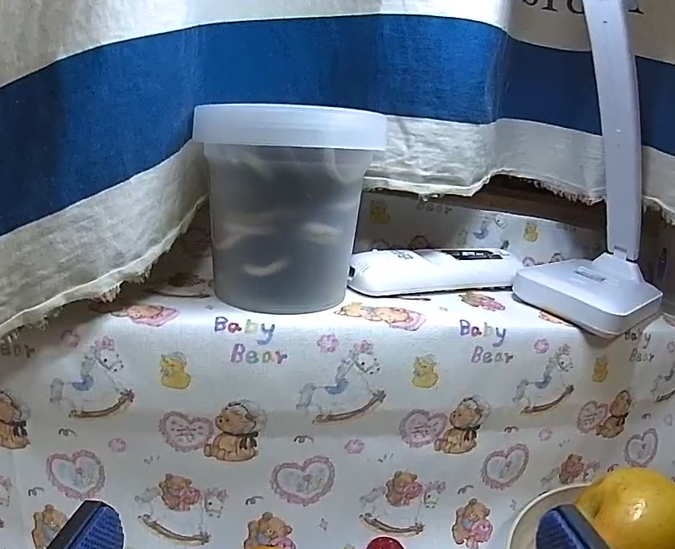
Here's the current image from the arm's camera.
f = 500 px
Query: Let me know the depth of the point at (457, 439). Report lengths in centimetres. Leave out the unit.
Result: 27.9
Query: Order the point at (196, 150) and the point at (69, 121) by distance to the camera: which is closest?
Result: point at (69, 121)
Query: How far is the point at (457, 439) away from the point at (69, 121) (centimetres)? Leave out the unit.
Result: 26.7
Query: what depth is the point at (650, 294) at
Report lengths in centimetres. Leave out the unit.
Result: 32.3
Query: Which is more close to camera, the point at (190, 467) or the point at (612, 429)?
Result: point at (190, 467)
